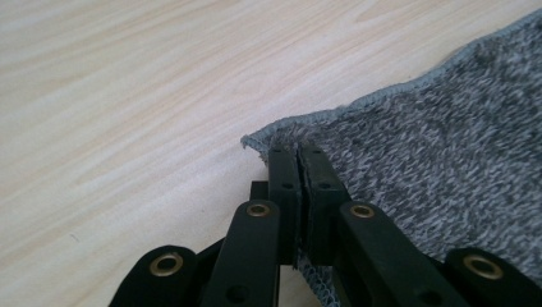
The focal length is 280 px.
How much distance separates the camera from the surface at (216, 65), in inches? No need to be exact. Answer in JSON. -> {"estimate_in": 6}
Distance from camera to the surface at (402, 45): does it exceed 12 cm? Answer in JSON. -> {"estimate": true}
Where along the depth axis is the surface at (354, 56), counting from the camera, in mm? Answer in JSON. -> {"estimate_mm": 158}
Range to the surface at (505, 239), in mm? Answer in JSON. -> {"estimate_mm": 102}
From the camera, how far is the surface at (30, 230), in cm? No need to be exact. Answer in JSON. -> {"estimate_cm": 14}
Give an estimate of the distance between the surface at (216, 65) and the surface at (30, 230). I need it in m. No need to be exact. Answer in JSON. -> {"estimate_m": 0.13}
